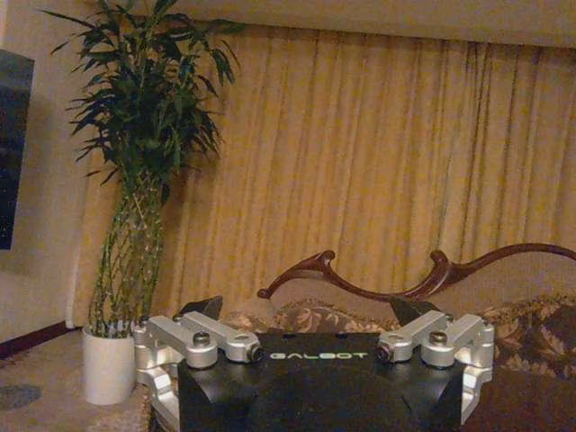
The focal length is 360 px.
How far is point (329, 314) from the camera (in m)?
1.598
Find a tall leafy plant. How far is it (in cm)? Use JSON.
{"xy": [147, 90], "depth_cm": 170.3}
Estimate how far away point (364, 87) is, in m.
2.380
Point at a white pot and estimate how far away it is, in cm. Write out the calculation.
Location: (109, 373)
Opposite edges: (108, 338), (108, 404)
Size in pixels = 404 − 338 = 66 px
True size ≈ 34.1 cm
Depth = focal length × true size ÷ size in pixels = 360 × 34.1 ÷ 66 = 186.0 cm
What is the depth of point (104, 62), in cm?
173.4
